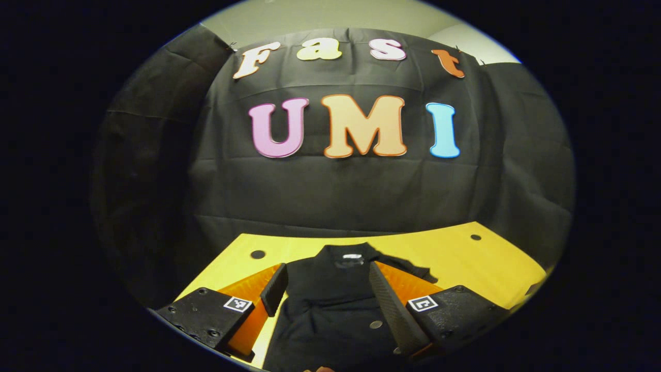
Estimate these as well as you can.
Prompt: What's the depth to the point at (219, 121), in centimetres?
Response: 65.0cm

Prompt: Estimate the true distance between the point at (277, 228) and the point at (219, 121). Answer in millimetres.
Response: 710mm

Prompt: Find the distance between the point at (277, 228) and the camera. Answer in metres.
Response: 0.740m

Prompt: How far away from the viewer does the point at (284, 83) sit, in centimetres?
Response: 60.2cm

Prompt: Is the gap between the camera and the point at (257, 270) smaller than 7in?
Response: no

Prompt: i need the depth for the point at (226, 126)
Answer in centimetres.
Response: 65.7cm

